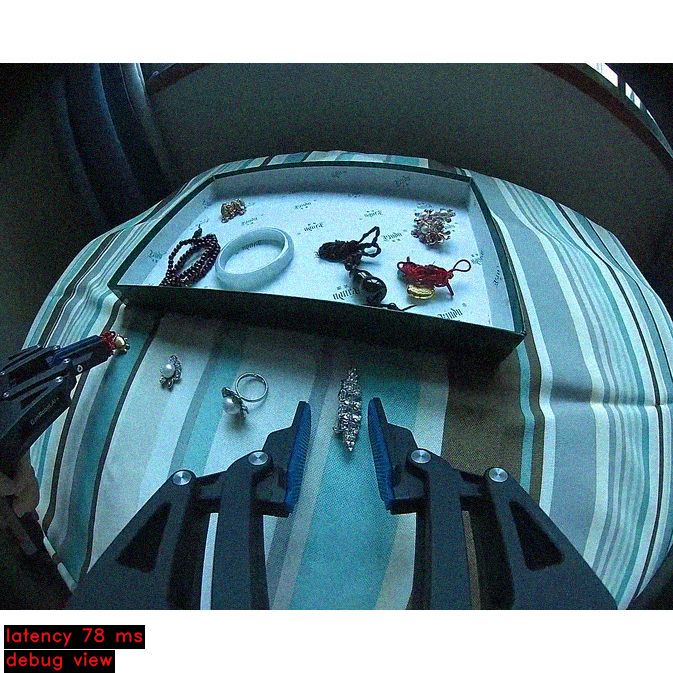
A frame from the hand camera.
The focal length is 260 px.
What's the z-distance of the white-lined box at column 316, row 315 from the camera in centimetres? The depth is 13.8 cm.
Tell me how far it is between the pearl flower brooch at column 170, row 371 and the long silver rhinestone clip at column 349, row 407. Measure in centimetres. About 12.2 cm, straight-line.
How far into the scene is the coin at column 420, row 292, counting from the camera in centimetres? About 16.3 cm from the camera.
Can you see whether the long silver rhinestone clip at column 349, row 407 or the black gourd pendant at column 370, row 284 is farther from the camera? That's the black gourd pendant.
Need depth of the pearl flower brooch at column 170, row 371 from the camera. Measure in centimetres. The camera is 14.7 cm from the pearl flower brooch at column 170, row 371.
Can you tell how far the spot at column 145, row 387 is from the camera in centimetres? Maybe 14.9 cm.
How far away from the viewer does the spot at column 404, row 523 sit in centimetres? Around 10.1 cm.
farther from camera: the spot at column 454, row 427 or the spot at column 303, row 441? The more distant is the spot at column 454, row 427.
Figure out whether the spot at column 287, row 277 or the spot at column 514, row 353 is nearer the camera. The closer one is the spot at column 514, row 353.
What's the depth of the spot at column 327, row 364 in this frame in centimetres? The camera is 14.9 cm from the spot at column 327, row 364.
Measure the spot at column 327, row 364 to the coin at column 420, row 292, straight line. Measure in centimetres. approx 7.8 cm
